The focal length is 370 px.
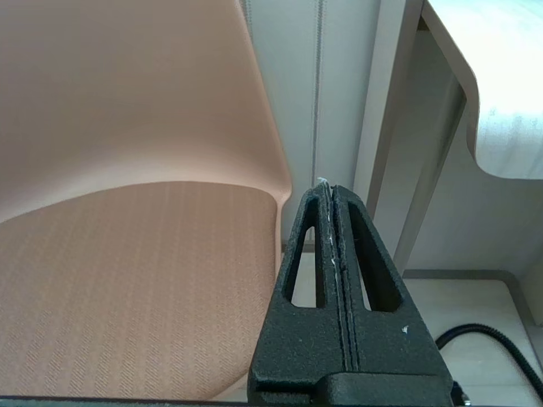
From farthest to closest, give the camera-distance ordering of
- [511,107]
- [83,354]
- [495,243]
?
[495,243] → [83,354] → [511,107]

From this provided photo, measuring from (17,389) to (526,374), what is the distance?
100.6 cm

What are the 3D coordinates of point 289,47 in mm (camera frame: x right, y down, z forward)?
(32, -268, 637)

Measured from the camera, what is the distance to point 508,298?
963 mm

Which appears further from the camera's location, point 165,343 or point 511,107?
point 165,343

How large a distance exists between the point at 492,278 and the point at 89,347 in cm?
100.9

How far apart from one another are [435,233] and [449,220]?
59mm

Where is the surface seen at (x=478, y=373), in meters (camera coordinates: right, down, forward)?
(0.505, 0.415, 0.851)

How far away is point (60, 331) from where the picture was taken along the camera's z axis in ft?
1.526

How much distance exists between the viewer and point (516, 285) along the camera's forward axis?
988 millimetres

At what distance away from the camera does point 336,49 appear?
24.94 inches

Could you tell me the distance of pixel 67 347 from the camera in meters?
0.451

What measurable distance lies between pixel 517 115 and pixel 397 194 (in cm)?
63.4

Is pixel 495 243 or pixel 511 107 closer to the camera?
pixel 511 107

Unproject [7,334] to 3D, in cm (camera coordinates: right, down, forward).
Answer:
(-31.8, 15.9, 46.4)

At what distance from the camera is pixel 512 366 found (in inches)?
33.65

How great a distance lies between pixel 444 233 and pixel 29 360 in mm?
880

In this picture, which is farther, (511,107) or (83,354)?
(83,354)

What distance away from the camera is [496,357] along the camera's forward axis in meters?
0.871

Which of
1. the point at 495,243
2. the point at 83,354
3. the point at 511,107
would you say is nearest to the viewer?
the point at 511,107

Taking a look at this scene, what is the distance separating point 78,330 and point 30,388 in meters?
0.073

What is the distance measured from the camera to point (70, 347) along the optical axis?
1.479ft

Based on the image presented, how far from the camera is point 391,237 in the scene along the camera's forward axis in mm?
963
